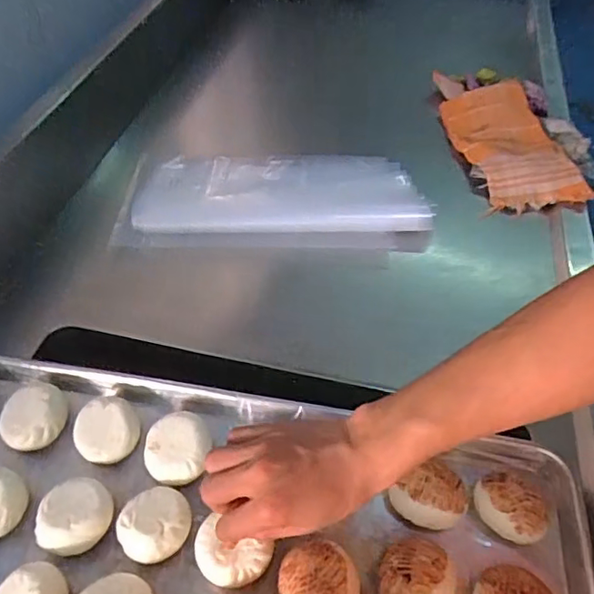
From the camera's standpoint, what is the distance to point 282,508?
0.361 meters

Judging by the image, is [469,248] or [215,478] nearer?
[215,478]

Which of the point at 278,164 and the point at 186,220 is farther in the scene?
the point at 278,164

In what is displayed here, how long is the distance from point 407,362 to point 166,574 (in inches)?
12.05

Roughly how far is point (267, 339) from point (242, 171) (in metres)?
0.274

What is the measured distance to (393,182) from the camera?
73.1 cm

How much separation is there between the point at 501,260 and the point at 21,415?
22.85 inches

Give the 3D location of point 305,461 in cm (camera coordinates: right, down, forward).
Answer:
(0.5, 11.1, 37.4)

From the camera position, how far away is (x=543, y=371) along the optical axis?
1.218ft

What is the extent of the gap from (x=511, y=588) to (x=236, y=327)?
339 millimetres

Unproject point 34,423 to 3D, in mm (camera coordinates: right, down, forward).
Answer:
(-229, 110, 481)

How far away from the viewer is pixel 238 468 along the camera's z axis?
382mm

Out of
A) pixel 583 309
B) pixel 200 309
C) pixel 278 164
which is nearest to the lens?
pixel 583 309

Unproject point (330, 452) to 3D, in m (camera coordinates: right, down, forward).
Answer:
(0.023, 0.107, 0.379)

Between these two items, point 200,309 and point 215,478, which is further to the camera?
point 200,309

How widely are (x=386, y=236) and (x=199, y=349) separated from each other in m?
0.273

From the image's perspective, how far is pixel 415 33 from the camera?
1.407m

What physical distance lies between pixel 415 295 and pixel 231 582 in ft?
1.209

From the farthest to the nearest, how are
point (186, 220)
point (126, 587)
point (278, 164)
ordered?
point (278, 164) > point (186, 220) > point (126, 587)

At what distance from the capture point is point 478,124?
2.821 feet

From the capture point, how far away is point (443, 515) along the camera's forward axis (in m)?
0.441

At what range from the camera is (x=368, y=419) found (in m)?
0.394

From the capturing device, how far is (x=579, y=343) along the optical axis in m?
0.365
